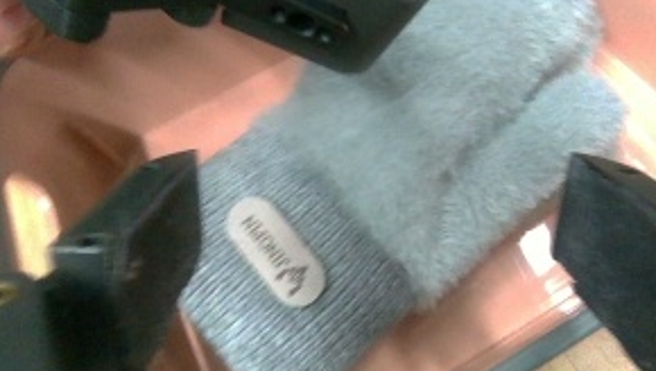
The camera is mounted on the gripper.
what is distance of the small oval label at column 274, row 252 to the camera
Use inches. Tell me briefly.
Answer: Around 5.9 in.
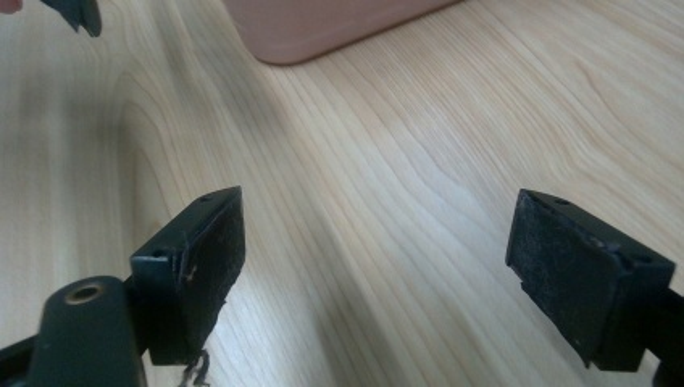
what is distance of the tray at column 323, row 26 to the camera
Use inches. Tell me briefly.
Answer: Around 7.4 in.
